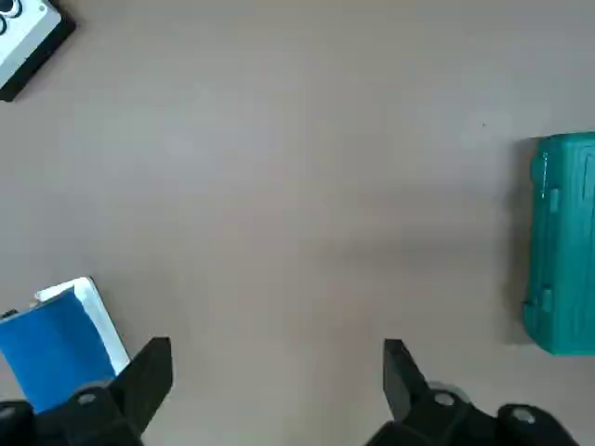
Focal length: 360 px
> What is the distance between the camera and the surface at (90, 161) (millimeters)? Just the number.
592
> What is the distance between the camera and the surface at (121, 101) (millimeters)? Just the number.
575
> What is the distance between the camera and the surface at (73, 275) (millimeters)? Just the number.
628
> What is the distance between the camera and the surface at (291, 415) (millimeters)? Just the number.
672
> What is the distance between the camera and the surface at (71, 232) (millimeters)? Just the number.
615
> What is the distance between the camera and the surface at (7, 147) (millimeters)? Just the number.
590
